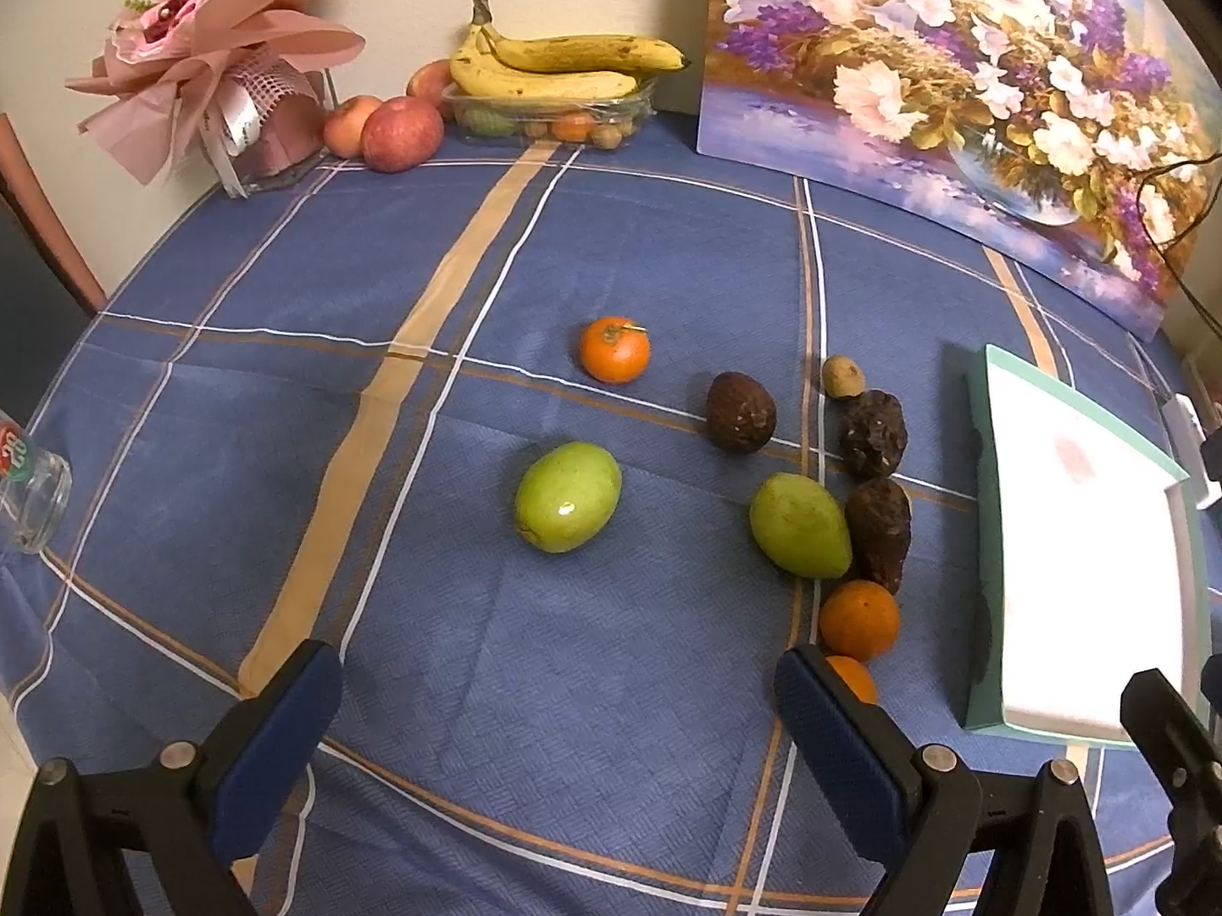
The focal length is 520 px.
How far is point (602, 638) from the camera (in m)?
0.208
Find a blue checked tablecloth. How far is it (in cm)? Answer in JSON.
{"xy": [459, 657], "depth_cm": 20.7}
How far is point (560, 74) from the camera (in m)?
0.347
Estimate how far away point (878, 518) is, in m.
0.185
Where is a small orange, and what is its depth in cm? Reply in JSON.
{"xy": [613, 350], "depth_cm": 24.6}
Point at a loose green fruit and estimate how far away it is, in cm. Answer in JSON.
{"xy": [568, 506], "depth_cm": 20.5}
